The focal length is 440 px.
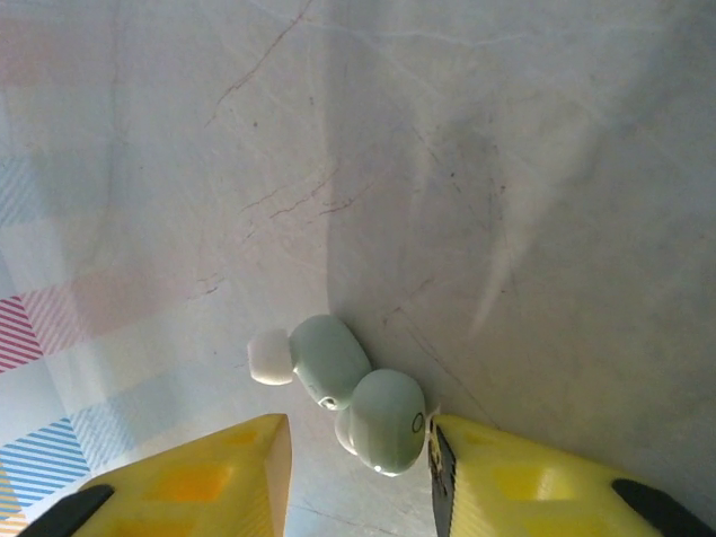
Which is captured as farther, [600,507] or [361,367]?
[361,367]

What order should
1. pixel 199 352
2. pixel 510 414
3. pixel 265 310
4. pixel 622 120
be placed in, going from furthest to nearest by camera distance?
pixel 199 352
pixel 265 310
pixel 510 414
pixel 622 120

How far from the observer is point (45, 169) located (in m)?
0.253

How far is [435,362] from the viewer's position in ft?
0.287

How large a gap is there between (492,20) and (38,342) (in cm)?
61.6

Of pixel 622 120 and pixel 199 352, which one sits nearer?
pixel 622 120

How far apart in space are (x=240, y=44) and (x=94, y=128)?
0.375 feet

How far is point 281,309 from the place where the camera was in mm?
121

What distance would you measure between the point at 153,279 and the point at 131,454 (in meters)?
0.220

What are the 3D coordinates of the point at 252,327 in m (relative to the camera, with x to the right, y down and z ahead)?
(-0.033, 0.018, 0.135)

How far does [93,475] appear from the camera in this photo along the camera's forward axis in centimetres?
55.1

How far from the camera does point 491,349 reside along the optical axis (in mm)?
77

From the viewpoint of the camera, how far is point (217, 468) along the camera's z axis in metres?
0.069

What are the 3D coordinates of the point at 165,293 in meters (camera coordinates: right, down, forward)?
(-0.079, 0.010, 0.179)

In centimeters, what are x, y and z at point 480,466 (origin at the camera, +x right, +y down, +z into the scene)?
(1.9, 3.0, 6.8)

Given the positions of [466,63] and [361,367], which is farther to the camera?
[361,367]

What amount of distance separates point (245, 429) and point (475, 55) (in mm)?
73

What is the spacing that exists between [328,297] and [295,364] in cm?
1.7

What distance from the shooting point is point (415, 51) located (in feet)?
0.230

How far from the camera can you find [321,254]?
102mm

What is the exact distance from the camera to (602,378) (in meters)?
0.065

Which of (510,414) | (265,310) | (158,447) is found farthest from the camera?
(158,447)

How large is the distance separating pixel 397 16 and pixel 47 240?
12.89 inches
